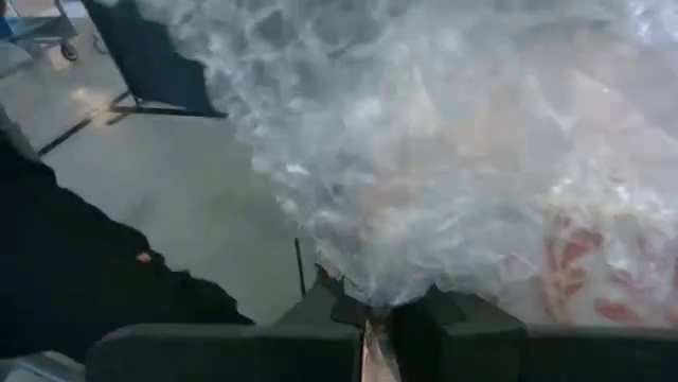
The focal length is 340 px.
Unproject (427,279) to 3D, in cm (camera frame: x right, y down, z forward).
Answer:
(1.8, 1.8, 7.1)

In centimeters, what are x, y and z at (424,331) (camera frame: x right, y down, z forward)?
(1.6, 2.6, 6.4)

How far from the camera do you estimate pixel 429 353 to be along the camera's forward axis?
6.2 cm

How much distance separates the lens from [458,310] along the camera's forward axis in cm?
6.2

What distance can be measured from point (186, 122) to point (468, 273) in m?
1.886

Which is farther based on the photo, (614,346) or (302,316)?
(302,316)

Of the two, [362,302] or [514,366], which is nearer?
[514,366]

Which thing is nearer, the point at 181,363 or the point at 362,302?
the point at 181,363

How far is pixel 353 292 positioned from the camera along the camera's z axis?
0.069 m

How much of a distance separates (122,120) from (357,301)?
212.0 cm

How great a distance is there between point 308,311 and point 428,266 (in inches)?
1.03

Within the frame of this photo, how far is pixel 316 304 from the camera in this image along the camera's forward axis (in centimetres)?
6.4

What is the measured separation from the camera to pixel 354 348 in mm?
34

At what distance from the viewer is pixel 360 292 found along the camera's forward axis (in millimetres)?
69

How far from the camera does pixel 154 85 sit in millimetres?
1606

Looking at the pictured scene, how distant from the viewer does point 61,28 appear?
81.84 inches

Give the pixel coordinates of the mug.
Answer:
[593,264]
